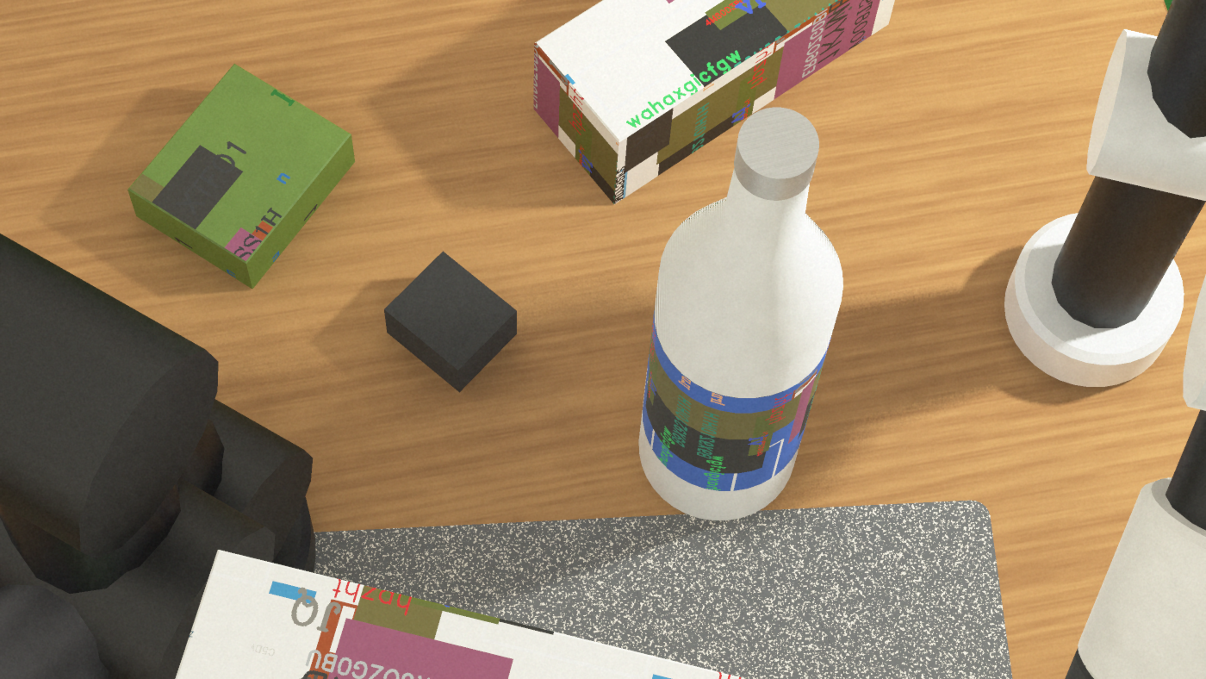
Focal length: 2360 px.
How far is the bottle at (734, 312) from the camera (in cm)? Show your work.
True size ~ 7.3 cm
Opposite edges: (655, 302), (834, 325)
Size in the image = sqrt((834 - 655)**2 + (325 - 302)**2) = 180 px
Distance = focal length * true size / size in the image = 2360 * 7.3 / 180 = 95.7 cm
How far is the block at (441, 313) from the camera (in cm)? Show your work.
True size ~ 5.4 cm
Opposite edges: (408, 285), (493, 356)
Size in the image = sqrt((493 - 408)**2 + (356 - 285)**2) = 111 px
Distance = focal length * true size / size in the image = 2360 * 5.4 / 111 = 114.8 cm
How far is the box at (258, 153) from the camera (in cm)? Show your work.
True size ~ 9.1 cm
Opposite edges: (184, 246), (299, 103)
Size in the image = sqrt((299 - 184)**2 + (246 - 103)**2) = 184 px
Distance = focal length * true size / size in the image = 2360 * 9.1 / 184 = 116.7 cm
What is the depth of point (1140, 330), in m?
1.135
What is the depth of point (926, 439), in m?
1.147
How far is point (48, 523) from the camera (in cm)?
82.2
